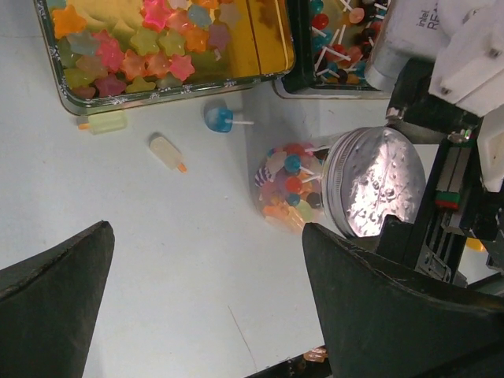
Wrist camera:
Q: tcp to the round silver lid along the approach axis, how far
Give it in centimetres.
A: Still 6.8 cm.
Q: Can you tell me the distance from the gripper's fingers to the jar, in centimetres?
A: approx 11.3 cm
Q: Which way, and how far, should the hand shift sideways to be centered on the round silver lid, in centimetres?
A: Looks like 11.4 cm right.
